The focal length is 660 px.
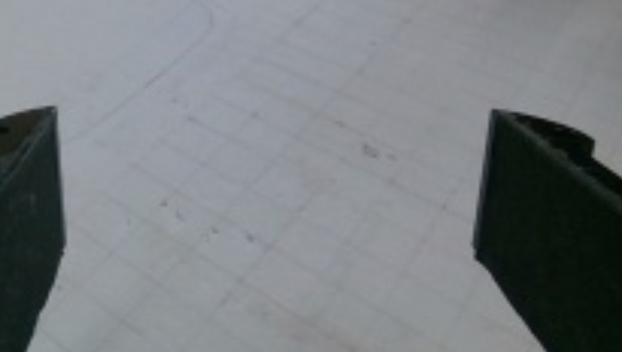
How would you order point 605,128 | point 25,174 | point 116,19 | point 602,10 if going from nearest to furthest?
1. point 25,174
2. point 605,128
3. point 116,19
4. point 602,10

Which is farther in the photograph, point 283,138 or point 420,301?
point 283,138

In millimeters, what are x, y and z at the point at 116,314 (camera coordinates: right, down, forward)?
(-69, 49, 232)

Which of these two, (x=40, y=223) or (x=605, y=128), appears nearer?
(x=40, y=223)

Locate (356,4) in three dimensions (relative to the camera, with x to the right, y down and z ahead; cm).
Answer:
(2.6, -10.0, 38.6)

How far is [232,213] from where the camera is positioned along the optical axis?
269 mm

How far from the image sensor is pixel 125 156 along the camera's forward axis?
284 millimetres

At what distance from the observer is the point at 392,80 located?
1.114 feet

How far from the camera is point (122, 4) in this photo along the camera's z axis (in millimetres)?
364

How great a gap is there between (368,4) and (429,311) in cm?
20.2

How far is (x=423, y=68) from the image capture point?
1.143 feet

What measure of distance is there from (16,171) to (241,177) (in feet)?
0.670

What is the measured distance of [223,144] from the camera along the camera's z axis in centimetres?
29.6

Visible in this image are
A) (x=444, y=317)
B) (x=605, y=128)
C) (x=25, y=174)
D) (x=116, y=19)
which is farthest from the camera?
(x=116, y=19)

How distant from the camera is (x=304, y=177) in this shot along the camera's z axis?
287mm

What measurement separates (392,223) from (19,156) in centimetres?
20.6

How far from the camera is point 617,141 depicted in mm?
323

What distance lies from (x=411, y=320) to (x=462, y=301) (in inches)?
0.84

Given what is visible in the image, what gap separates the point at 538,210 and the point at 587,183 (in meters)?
0.011

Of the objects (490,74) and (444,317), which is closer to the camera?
(444,317)

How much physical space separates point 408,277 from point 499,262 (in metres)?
0.152

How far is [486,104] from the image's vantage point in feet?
1.091

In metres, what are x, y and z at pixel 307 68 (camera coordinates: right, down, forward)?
(-0.002, -0.056, 0.340)
